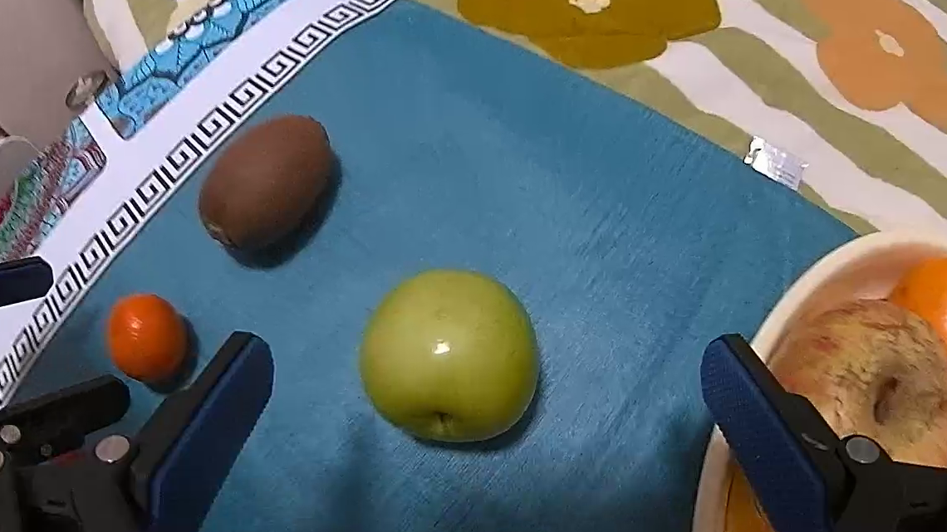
If this photo were rotated 90 degrees counterclockwise, would the orange at pixel [148, 334] end up nearer the bottom or top? -> bottom
From which side should air be blown at the orange at pixel [148, 334] to move it away from the photo's middle, left or right? -> right
